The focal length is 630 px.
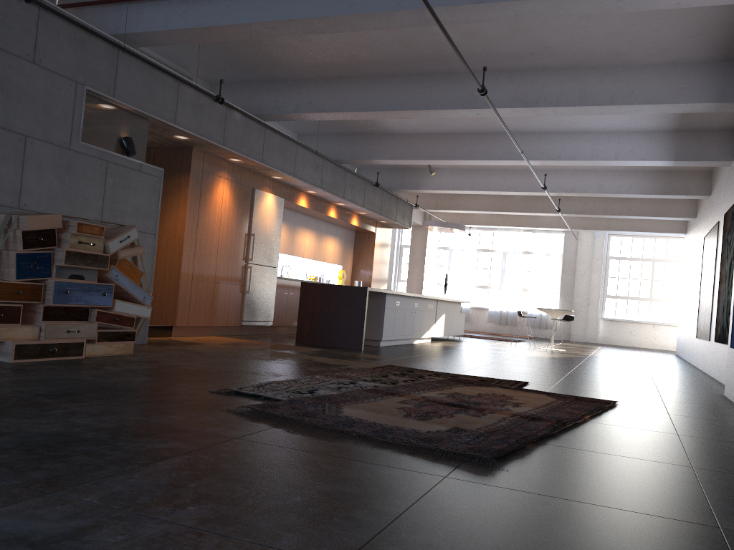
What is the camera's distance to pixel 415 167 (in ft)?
48.7

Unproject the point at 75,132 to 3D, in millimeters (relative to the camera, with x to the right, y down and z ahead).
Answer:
(-3276, -1613, 6528)

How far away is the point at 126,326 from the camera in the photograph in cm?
639

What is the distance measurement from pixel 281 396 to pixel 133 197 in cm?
402

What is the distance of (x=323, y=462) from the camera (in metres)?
2.91

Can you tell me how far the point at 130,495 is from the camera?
2224 millimetres

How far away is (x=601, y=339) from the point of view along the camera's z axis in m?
21.6

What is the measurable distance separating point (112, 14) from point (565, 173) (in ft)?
31.6

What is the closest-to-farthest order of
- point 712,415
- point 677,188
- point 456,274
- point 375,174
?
1. point 712,415
2. point 677,188
3. point 375,174
4. point 456,274

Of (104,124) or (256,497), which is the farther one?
(104,124)

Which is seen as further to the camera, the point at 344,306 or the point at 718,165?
the point at 718,165

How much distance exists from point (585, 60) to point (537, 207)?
9.08m

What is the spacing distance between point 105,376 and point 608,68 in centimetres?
677

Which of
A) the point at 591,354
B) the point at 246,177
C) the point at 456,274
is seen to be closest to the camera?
the point at 246,177

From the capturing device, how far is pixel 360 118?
9.50m

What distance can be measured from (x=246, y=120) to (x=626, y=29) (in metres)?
5.29

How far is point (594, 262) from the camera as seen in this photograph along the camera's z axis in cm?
2163

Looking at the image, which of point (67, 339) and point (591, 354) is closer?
point (67, 339)

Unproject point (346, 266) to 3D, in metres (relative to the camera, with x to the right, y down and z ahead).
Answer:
(-1.15, -0.54, 15.43)

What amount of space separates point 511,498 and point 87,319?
4.81m

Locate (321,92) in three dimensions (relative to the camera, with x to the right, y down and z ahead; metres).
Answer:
(-1.08, -2.91, 9.40)

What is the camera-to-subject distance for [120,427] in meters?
3.24

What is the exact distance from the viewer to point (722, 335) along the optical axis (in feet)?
31.9
